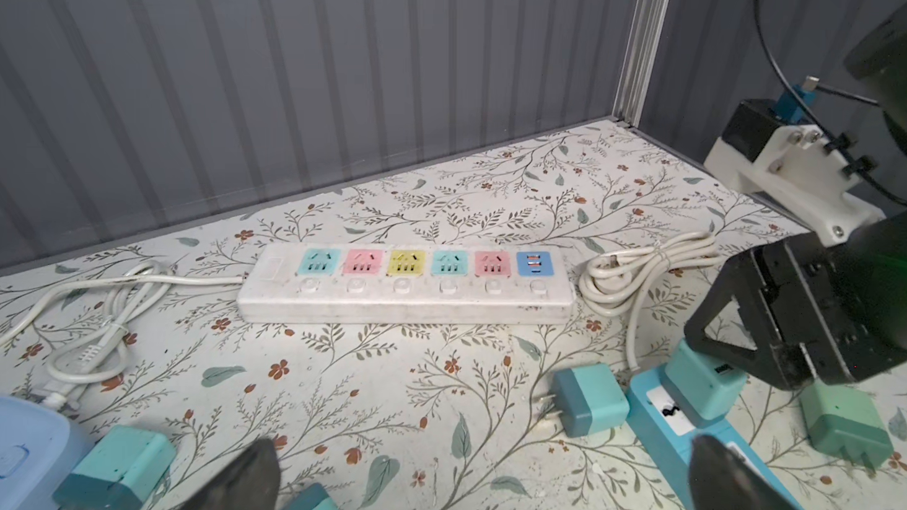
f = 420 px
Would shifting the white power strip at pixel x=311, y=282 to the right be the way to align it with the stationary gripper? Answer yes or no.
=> yes
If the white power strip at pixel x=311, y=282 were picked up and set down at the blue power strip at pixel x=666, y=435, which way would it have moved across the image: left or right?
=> right
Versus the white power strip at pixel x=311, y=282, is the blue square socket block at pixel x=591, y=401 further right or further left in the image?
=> right
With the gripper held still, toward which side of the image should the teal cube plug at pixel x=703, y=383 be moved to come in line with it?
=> left
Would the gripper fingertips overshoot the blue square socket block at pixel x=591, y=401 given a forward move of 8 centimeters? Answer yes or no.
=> no
